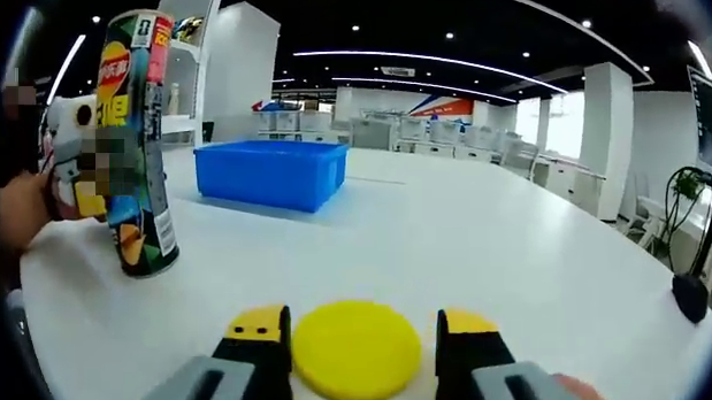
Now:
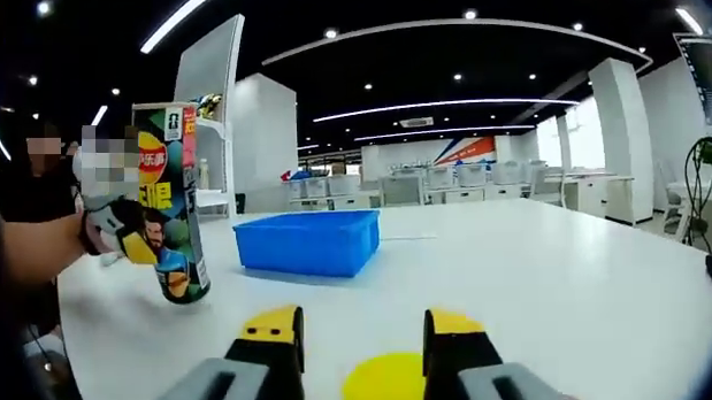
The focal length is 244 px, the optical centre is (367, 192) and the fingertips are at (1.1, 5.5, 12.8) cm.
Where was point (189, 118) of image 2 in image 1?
[161, 29]
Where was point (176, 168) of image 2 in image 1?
[139, 81]
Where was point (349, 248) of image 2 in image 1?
[312, 183]
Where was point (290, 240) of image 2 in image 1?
[253, 169]
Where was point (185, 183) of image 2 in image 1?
[147, 101]
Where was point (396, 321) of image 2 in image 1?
[358, 266]
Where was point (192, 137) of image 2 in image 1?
[163, 50]
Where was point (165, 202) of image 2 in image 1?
[119, 120]
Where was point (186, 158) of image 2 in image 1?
[153, 71]
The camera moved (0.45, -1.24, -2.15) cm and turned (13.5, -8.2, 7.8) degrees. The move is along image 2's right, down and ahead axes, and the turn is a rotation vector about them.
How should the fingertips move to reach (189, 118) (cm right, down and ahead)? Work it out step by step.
Same point in image 1: (161, 29)
Lens distortion: too large to triangulate
Estimated depth ≈ 17.1 cm
Right of the camera ≈ -16.4 cm
Down from the camera ≈ -6.7 cm
From the fingertips = (right, down, depth) - fingertips = (-16.4, -6.7, 17.1) - (1.1, 5.5, 12.8) = (-17.5, -12.2, 4.3) cm
If I closed now, would that point be between the fingertips? no
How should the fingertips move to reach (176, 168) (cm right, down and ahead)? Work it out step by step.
Same point in image 1: (139, 81)
Lens distortion: too large to triangulate
Estimated depth ≈ 16.8 cm
Right of the camera ≈ -17.2 cm
Down from the camera ≈ -2.2 cm
From the fingertips = (right, down, depth) - fingertips = (-17.2, -2.2, 16.8) - (1.1, 5.5, 12.8) = (-18.3, -7.7, 4.0) cm
If I closed now, would that point be between the fingertips? no
